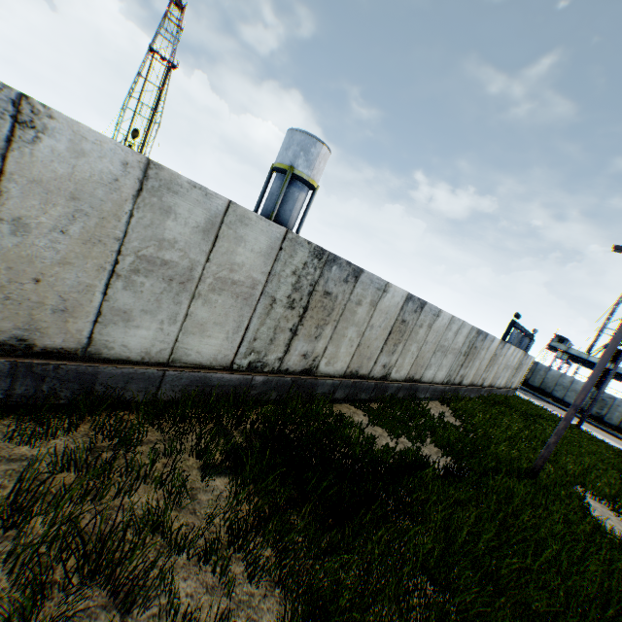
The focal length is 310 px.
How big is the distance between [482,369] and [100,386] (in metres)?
17.8

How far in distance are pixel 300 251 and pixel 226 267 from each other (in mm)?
1546

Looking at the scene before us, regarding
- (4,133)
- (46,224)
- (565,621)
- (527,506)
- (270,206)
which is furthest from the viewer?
(270,206)

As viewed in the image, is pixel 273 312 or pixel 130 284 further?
pixel 273 312

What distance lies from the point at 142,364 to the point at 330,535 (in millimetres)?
3730

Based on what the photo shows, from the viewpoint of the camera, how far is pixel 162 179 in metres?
4.18

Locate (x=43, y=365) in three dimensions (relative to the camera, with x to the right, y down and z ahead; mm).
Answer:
(-3548, 728, 4121)

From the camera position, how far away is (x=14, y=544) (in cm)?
268

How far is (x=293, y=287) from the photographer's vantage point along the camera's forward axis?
635cm

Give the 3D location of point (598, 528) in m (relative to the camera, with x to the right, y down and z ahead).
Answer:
(7.34, 5.55, 7.95)

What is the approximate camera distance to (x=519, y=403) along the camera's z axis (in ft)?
68.7

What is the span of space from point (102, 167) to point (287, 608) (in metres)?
5.41

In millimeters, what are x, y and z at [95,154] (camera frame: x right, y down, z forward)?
(-2531, -1845, 3656)

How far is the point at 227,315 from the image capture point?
563 centimetres

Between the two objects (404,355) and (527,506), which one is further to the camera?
(404,355)

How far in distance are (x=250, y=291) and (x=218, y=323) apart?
814mm

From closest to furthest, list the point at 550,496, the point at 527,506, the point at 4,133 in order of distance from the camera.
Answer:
the point at 4,133
the point at 527,506
the point at 550,496

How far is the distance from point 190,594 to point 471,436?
34.9 feet

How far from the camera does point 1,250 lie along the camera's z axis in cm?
348

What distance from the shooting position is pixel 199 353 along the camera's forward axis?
18.3 ft

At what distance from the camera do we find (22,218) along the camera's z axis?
137 inches

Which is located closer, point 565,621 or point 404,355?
point 565,621

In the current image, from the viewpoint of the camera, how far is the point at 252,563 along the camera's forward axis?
3.45 metres
